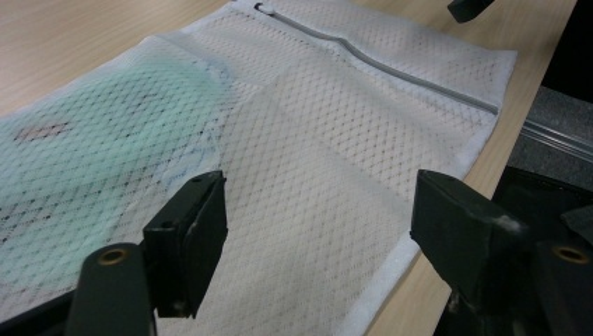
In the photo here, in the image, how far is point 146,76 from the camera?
0.23 metres

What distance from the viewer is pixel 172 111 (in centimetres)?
21.3

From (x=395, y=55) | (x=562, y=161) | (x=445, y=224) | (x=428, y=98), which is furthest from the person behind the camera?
(x=562, y=161)

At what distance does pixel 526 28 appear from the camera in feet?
1.06

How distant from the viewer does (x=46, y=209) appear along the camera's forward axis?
0.566 feet

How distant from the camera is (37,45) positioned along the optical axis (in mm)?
297

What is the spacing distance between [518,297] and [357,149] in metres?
0.16

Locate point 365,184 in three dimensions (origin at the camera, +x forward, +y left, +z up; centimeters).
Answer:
(20.1, -4.6, -1.0)

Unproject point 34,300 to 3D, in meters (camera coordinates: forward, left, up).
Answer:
(0.153, 0.133, -0.067)

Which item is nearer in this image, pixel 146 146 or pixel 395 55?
pixel 146 146

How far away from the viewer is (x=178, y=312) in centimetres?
7.0

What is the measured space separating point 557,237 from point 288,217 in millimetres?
202

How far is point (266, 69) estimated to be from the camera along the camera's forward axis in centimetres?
26.7

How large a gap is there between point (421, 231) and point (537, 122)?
115.2 centimetres

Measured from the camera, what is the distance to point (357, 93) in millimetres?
252

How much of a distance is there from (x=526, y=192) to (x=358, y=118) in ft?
0.56

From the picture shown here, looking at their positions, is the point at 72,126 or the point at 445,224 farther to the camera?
the point at 72,126

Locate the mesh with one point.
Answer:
(318, 203)
